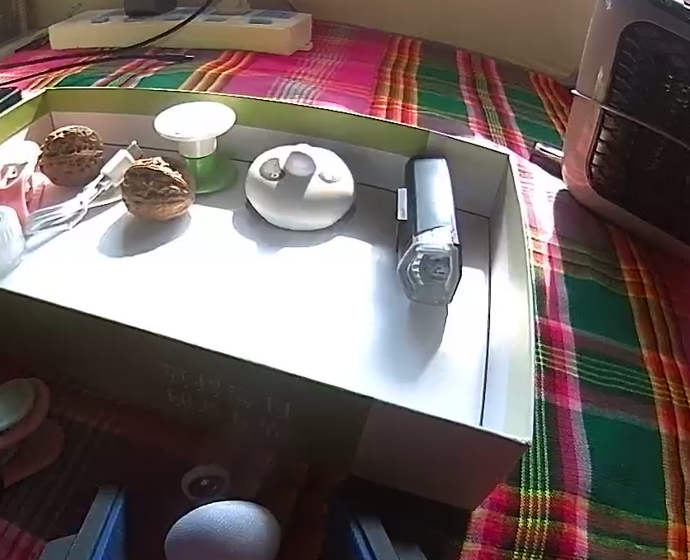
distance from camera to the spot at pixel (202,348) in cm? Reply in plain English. The z-distance from the camera to the spot at pixel (202,348) is 10.8 centimetres.
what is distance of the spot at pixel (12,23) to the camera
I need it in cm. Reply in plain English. The image puts the spot at pixel (12,23) at a depth of 47.3 centimetres.
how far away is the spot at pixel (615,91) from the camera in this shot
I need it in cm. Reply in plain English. Judging by eye, the spot at pixel (615,91) is 21.5 centimetres from the camera.
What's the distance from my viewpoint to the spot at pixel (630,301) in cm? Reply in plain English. The image puts the spot at pixel (630,301) at a depth of 21.1 centimetres.
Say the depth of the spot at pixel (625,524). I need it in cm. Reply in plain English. The camera depth at the spot at pixel (625,524) is 12.8 centimetres.
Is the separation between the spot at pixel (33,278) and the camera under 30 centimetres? Yes.
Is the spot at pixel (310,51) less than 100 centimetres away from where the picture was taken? Yes.
